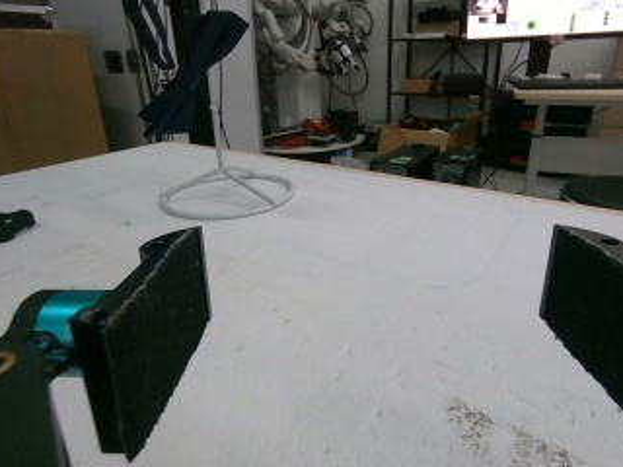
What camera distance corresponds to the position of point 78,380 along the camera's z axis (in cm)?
20.6

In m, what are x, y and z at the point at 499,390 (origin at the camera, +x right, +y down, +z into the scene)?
(0.083, 0.069, 0.182)

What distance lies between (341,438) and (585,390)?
109 millimetres

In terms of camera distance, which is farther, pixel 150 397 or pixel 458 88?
pixel 458 88

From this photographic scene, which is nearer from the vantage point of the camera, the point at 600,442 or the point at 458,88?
the point at 600,442

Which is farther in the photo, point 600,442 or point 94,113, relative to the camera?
point 94,113

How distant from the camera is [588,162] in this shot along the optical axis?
161.6cm

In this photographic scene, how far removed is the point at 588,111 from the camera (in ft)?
7.274

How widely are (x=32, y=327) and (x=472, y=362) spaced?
183mm

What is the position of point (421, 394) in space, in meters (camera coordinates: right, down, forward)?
(0.049, 0.071, 0.184)

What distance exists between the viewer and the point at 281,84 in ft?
10.317

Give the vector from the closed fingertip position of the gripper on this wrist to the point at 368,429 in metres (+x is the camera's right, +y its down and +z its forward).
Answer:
(0.009, 0.072, 0.057)

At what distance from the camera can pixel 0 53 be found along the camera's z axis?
168.8 centimetres

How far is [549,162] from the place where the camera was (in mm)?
1673

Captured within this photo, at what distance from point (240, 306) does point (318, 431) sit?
0.105m

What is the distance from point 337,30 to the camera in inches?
115.90

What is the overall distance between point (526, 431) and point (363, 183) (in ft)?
1.094

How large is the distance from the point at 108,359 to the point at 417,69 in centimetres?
346.0

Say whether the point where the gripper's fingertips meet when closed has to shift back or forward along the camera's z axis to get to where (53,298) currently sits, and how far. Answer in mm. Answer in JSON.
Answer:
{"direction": "back", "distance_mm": 34}

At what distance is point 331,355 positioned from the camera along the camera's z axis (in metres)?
0.212

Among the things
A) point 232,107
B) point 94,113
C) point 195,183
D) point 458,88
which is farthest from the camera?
point 458,88

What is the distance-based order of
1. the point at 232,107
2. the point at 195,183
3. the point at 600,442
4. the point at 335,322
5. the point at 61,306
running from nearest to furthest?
1. the point at 61,306
2. the point at 600,442
3. the point at 335,322
4. the point at 195,183
5. the point at 232,107

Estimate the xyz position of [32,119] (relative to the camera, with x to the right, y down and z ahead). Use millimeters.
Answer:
(-1172, -479, 1822)

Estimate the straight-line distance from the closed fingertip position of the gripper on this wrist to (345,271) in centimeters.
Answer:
17.8

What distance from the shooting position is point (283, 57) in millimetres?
2828

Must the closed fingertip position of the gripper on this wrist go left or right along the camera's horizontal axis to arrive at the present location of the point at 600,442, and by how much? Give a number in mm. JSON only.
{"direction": "right", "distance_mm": 96}

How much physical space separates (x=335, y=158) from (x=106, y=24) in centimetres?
152.5
